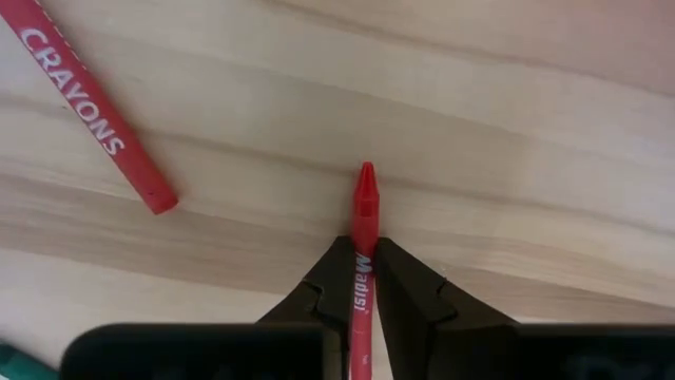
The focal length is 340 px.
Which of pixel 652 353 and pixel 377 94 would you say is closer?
pixel 652 353

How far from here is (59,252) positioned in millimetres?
111

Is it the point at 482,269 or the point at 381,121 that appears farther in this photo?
the point at 482,269

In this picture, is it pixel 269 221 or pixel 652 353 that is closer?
pixel 652 353

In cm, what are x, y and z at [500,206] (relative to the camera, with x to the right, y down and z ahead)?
(5.1, 0.4, 10.5)

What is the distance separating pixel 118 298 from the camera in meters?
0.119

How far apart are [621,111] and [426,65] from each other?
0.056 metres

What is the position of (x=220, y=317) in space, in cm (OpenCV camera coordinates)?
(-4.1, 4.5, 12.3)

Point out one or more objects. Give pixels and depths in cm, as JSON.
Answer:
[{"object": "red crayon", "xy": [363, 228], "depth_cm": 10.2}]

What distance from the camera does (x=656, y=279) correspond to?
4.61 inches

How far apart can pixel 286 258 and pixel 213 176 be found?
0.035 metres

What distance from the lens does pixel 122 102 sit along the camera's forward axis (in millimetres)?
91

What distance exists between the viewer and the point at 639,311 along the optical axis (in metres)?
0.123

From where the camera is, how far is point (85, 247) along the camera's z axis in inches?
4.34

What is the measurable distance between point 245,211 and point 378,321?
0.206ft

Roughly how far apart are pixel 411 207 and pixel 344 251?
0.027m

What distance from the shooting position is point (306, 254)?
0.367 feet

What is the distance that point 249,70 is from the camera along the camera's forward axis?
8.8cm
